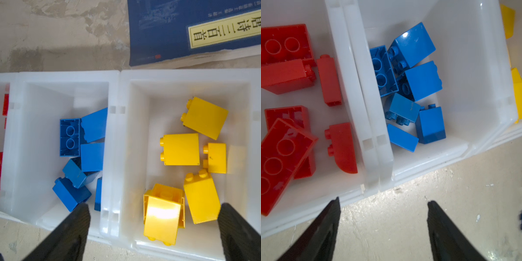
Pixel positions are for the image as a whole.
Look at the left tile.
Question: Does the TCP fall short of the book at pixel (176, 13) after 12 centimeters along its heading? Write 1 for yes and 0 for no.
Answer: 1

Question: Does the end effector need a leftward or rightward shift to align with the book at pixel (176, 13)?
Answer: right

